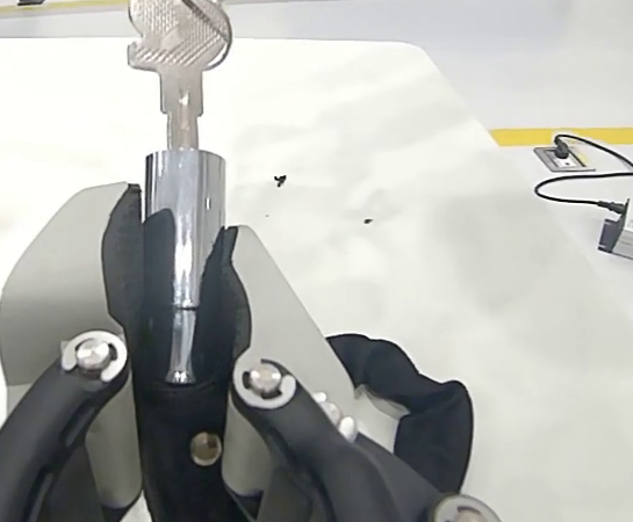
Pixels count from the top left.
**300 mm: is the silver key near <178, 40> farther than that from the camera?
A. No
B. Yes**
A

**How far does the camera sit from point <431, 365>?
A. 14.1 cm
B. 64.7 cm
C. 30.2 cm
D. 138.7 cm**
C

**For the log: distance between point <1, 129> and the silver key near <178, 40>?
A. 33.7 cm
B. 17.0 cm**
A

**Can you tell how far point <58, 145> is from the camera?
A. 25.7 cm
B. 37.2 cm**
B

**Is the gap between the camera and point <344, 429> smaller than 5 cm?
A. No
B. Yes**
A

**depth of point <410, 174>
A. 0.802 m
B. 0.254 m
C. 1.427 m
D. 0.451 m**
D

